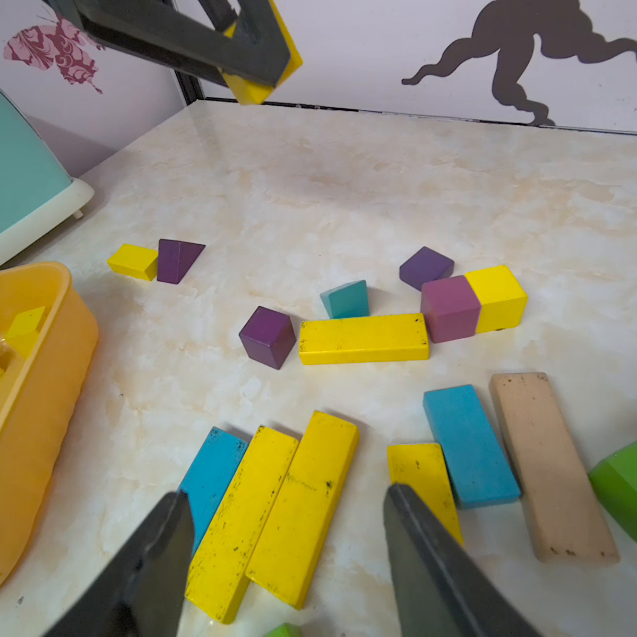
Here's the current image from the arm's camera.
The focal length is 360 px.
Coming at the purple block @ (266, 335) from the same side as the small yellow block @ (500, 293): is that the right or left in the camera image?
A: left
B: right
Answer:
B
Hand placement for shoving the small yellow block @ (500, 293) toward the gripper: right or left side of it, from the camera's view?
A: right
B: left
Answer:
A
